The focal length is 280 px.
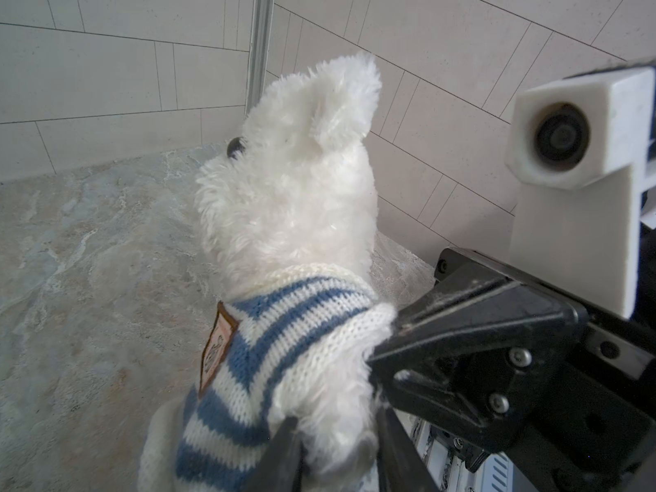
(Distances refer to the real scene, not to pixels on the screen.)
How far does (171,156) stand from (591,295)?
74.3cm

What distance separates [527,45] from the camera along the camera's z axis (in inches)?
18.72

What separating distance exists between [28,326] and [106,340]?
8.2cm

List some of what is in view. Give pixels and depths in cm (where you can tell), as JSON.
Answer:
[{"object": "marble tabletop", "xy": [65, 264], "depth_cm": 39.5}, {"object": "striped shirt", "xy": [291, 336], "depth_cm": 9.2}, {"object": "badge", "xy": [217, 353]}, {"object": "teddy bear", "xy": [296, 183], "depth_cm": 12.4}]

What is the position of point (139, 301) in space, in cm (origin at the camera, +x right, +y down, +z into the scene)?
(-25.9, 7.2, 38.7)

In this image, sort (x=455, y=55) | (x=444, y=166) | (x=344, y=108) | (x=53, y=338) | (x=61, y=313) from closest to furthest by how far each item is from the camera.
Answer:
(x=344, y=108)
(x=53, y=338)
(x=61, y=313)
(x=455, y=55)
(x=444, y=166)

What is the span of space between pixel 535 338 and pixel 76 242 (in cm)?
55.8

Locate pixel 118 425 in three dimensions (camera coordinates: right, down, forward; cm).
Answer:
(-21.6, 17.4, 28.3)

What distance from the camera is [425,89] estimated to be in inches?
22.85

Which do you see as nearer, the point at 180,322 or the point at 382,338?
the point at 382,338

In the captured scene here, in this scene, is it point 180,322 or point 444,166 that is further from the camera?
point 444,166

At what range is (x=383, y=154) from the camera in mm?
678

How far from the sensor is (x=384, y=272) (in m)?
0.581

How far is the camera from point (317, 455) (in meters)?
0.074

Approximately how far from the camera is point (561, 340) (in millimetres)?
95

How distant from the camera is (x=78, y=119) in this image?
52.6 cm

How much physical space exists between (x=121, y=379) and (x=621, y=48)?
81.1 cm

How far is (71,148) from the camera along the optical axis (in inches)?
21.19
